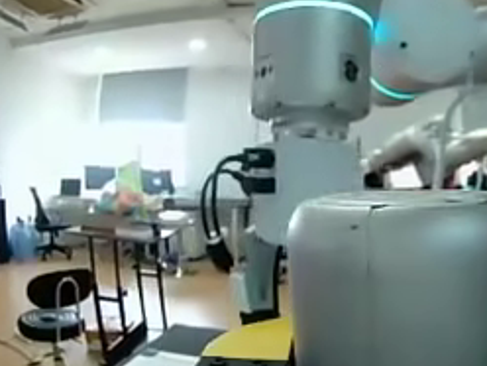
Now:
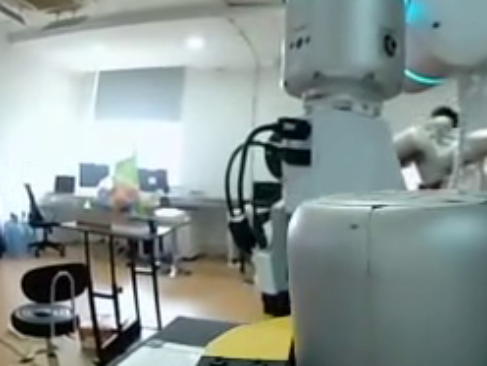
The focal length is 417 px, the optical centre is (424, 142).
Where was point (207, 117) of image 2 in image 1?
[210, 117]
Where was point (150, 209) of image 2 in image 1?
[153, 212]
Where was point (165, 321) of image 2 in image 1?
[170, 323]
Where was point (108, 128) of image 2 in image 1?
[113, 130]
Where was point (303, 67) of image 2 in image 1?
[267, 96]
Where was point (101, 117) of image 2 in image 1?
[105, 119]
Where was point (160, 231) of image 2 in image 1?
[163, 234]
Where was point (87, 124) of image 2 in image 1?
[92, 127]
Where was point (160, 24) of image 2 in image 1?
[161, 26]
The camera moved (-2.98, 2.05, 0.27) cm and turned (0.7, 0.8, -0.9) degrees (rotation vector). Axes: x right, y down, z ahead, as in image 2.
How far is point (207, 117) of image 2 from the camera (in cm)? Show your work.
In image 1: (210, 117)
Lens distortion: too large to triangulate
Depth ≈ 435.0 cm
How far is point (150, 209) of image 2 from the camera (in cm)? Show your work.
In image 1: (153, 212)
Lens distortion: too large to triangulate
Depth ≈ 179.1 cm
